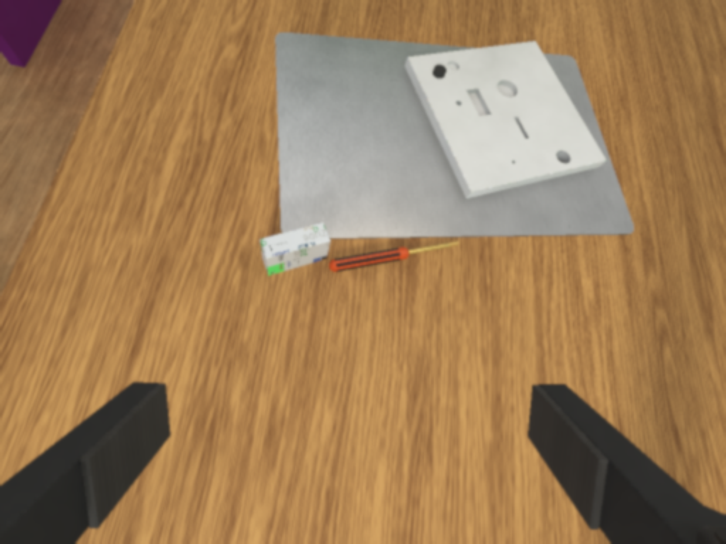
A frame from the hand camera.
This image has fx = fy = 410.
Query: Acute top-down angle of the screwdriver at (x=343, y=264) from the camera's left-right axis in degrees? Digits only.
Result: 15
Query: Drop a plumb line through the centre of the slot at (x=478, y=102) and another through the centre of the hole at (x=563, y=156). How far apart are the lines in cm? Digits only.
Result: 11.1
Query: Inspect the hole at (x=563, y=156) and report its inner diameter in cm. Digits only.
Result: 1.7
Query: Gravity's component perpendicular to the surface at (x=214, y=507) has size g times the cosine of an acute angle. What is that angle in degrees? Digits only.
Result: 0
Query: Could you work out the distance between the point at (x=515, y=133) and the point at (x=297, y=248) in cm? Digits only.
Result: 28.4
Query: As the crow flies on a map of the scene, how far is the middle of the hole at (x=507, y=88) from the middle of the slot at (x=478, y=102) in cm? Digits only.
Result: 4.6
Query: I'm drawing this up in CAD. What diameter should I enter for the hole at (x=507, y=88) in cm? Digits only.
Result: 2.6
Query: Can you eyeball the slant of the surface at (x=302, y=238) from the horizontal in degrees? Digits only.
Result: 1
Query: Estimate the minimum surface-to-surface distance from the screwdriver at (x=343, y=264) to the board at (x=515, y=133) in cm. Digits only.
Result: 5.4
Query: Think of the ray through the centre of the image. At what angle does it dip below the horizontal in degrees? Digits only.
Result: 67
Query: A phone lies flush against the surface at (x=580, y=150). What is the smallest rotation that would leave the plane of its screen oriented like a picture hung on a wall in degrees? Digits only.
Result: 90
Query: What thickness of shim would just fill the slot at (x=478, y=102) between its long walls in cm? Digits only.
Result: 1.6
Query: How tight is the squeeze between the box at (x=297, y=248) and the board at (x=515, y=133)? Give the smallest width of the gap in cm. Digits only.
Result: 16.1
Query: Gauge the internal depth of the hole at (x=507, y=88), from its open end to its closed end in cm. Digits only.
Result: 0.8
